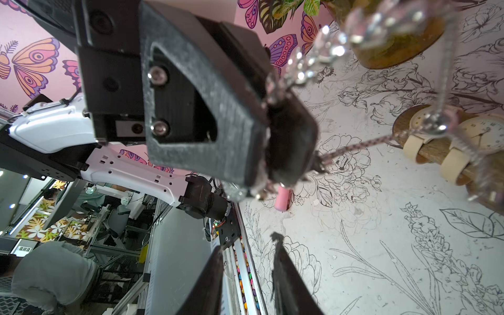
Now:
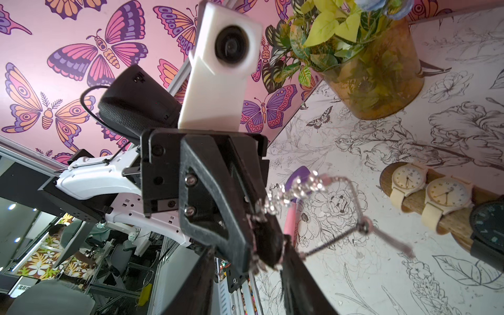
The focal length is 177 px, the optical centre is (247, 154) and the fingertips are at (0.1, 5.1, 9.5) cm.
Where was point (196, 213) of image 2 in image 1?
[170, 133]
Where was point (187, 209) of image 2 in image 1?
[155, 126]
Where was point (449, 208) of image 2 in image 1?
[481, 151]
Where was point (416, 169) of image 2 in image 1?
[443, 111]
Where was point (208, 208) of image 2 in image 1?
[187, 128]
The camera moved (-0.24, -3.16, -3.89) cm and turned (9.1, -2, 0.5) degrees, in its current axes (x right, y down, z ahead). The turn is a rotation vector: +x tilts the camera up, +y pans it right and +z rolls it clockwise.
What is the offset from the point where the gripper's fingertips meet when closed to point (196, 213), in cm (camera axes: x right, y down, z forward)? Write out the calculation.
Same point in image 1: (170, 133)
Lens distortion: small, but non-square pixels can throw off triangulation
Estimated depth ≈ 12.2 cm
Right of the camera ≈ -3.5 cm
Down from the camera ≈ 3.8 cm
Offset = (right, down, depth) - fingertips = (-3.5, 3.8, 12.2) - (0.1, 5.1, 9.5) = (-3.6, -1.3, 2.7) cm
Is that point where the fingertips would close? no
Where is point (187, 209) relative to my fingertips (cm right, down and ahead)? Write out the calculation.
Same point in image 1: (155, 126)
Lens distortion: small, but non-square pixels can throw off triangulation
Estimated depth ≈ 11.9 cm
Right of the camera ≈ -4.0 cm
Down from the camera ≈ 3.5 cm
Offset = (right, down, depth) - fingertips = (-4.0, 3.5, 11.9) - (0.1, 5.1, 9.5) = (-4.1, -1.6, 2.4) cm
Is that point where the fingertips would close? no
